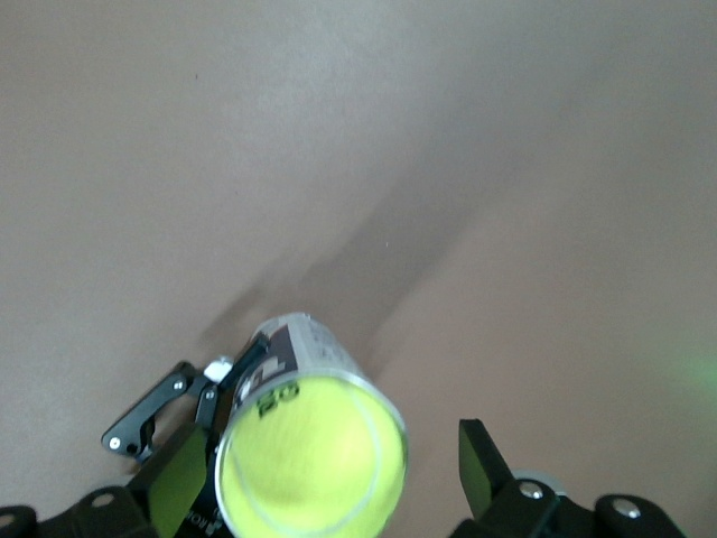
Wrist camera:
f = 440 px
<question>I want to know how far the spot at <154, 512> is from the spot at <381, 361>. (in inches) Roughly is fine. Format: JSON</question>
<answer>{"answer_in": 11}</answer>
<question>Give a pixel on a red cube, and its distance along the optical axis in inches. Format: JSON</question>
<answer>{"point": null, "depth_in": null}</answer>
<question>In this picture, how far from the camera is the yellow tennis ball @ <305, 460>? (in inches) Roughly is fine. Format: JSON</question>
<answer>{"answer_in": 7}</answer>
